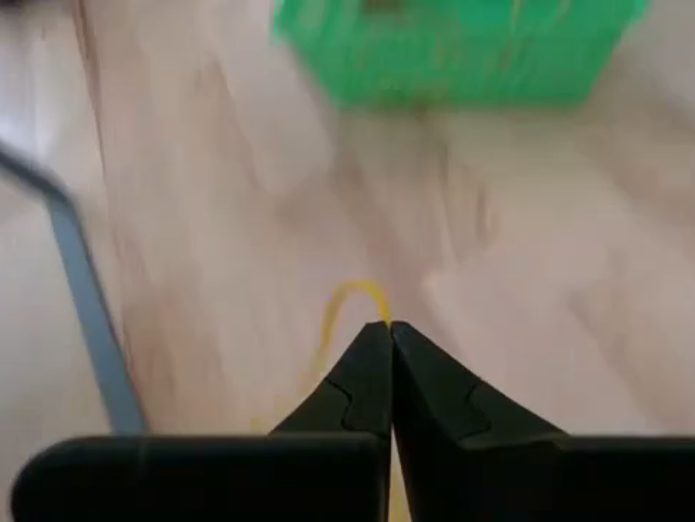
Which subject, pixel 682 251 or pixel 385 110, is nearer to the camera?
pixel 682 251

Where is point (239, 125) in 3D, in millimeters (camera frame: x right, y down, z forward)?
(-64, -80, 276)

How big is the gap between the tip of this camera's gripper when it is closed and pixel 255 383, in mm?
111

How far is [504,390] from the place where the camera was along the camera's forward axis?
17.5 centimetres

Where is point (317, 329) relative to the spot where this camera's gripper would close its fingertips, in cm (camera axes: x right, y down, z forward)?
(-2.3, 1.0, 9.7)

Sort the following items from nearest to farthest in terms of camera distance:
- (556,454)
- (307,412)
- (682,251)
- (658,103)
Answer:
(556,454), (307,412), (682,251), (658,103)

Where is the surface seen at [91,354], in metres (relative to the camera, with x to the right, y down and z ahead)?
(-0.128, 0.047, 0.233)

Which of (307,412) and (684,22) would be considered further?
(684,22)

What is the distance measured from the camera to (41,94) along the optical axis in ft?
1.148

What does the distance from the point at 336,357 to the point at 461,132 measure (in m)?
0.124

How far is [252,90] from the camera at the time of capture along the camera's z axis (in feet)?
0.937

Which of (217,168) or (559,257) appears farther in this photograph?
(217,168)

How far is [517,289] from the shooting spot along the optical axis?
190mm

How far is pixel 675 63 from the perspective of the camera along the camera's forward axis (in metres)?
0.215

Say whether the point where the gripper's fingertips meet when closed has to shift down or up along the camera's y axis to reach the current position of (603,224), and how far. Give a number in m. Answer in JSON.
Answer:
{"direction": "up", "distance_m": 0.035}

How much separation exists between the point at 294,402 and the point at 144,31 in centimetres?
30.5

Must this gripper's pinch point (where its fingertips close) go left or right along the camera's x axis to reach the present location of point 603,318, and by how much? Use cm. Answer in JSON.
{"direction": "right", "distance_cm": 8.7}

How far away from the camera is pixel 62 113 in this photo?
331 mm

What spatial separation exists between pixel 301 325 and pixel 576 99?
16.3cm

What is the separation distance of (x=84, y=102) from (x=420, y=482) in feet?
1.163

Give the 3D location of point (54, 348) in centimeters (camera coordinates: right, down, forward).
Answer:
(-15.3, 4.6, 24.2)

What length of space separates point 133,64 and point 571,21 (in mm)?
289

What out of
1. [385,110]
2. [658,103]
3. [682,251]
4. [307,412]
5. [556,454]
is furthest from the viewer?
[385,110]

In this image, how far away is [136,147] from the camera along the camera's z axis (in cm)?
29.3

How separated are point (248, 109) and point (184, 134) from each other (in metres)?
0.043

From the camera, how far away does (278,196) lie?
244mm

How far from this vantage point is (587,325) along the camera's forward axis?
0.580 feet
